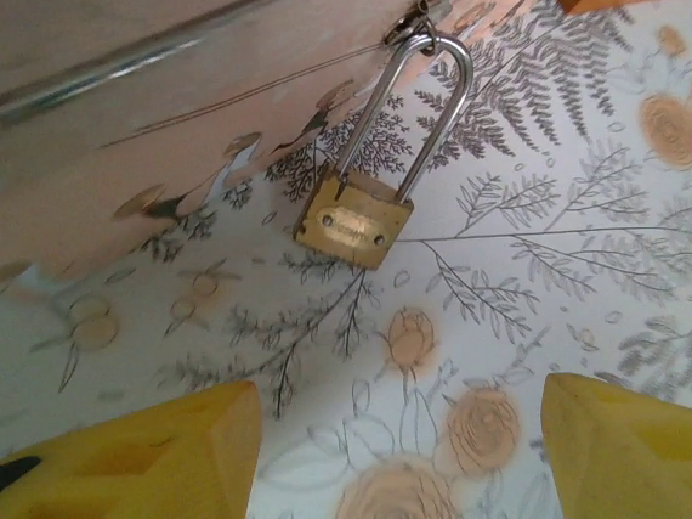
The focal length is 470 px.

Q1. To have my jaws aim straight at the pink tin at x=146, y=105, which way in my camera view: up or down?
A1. up

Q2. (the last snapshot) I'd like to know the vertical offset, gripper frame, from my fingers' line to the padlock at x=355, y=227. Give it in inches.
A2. up by 0.4 inches

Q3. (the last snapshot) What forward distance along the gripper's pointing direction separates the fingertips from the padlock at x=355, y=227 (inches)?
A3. 2.4 inches

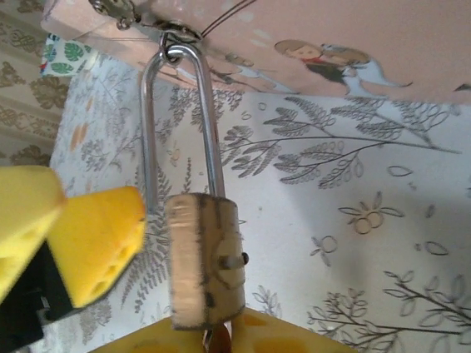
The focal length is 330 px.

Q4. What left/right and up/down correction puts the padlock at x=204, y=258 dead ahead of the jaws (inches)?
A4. left by 0.1 inches and up by 1.2 inches

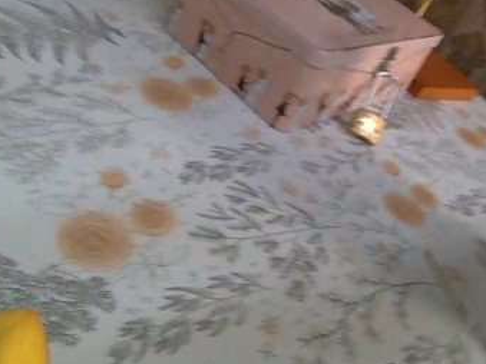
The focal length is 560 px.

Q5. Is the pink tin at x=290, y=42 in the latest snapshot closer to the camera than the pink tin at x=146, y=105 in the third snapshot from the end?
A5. no

